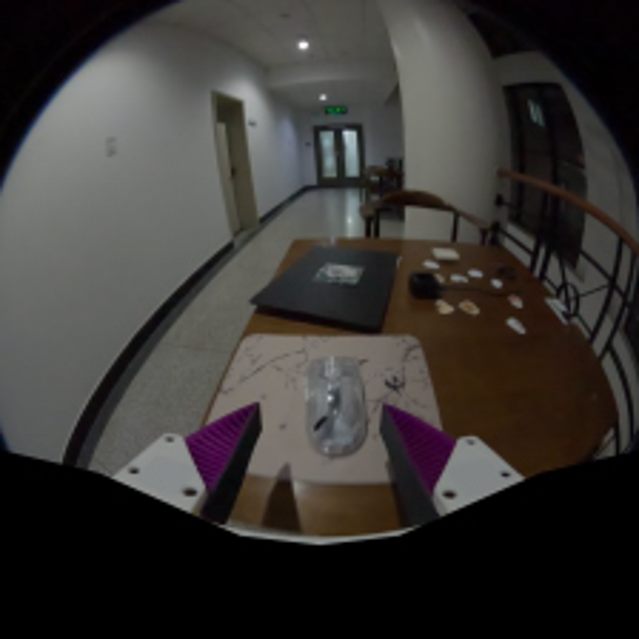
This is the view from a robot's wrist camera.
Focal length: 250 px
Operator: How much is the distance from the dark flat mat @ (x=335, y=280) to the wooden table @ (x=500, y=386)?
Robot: 34.8 cm
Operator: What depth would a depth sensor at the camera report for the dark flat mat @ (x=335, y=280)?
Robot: 48.1 cm
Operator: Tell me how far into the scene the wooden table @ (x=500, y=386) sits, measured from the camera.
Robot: 25.7 cm
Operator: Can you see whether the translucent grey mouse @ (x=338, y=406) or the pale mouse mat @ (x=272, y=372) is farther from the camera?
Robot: The pale mouse mat
